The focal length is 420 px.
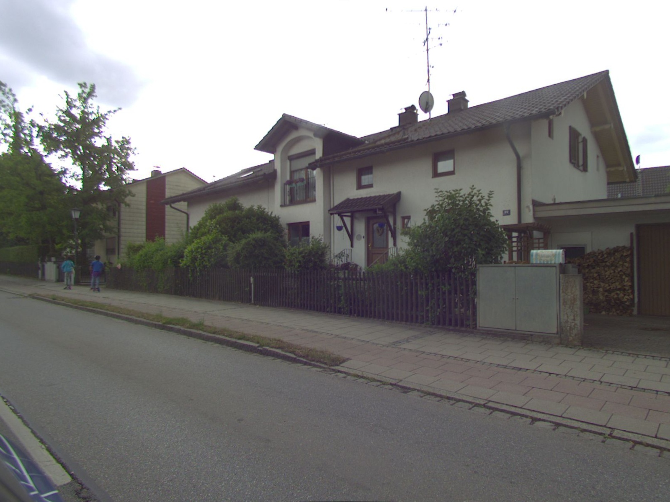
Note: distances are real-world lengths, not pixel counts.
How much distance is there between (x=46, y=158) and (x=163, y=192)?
8.48 meters

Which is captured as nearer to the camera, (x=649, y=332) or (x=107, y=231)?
(x=649, y=332)

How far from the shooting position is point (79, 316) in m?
11.1

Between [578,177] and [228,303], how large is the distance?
12.3 metres

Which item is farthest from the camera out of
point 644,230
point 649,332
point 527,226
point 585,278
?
point 644,230

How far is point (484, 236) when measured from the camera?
24.9ft

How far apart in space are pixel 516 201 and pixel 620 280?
318 centimetres

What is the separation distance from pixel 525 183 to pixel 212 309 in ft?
29.6

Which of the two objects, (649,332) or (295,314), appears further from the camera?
(295,314)

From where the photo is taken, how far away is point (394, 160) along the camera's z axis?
46.1 ft

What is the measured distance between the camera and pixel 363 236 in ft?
49.1

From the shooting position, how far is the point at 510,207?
37.2 ft

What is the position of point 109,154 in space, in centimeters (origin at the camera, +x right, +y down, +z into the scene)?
(-1501, -628, 2826)

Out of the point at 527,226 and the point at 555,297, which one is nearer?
the point at 555,297

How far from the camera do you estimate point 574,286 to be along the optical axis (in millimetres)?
6335

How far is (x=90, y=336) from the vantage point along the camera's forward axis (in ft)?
26.7

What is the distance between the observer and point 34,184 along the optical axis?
26.1 m

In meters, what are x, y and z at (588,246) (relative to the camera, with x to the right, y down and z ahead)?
(6.87, -0.11, 11.10)

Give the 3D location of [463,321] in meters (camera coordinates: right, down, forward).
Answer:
(2.64, 1.41, 8.47)

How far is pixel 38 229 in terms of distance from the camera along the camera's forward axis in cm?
2654

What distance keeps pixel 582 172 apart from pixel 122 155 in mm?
29348

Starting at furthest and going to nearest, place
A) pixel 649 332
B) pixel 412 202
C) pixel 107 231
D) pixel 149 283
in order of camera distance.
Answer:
1. pixel 107 231
2. pixel 149 283
3. pixel 412 202
4. pixel 649 332

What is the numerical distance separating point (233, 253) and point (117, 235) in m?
23.2
